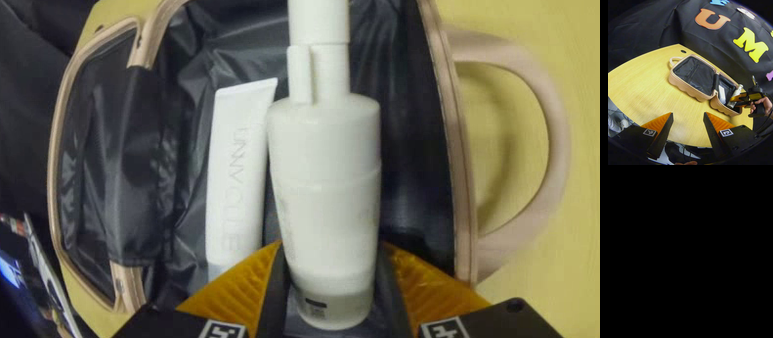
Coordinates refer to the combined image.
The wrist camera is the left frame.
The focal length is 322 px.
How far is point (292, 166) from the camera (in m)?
0.103
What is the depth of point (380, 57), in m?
0.195
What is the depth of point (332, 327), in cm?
12.5
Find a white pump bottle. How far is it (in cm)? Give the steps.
Pixel: (324, 179)
Opposite edges: (266, 132), (380, 143)
Span in the image = sqrt((380 - 266)^2 + (143 - 132)^2) = 115 px
True span: about 3.8 cm
Distance = focal length * true span / span in the image = 322 * 3.8 / 115 = 10.6 cm
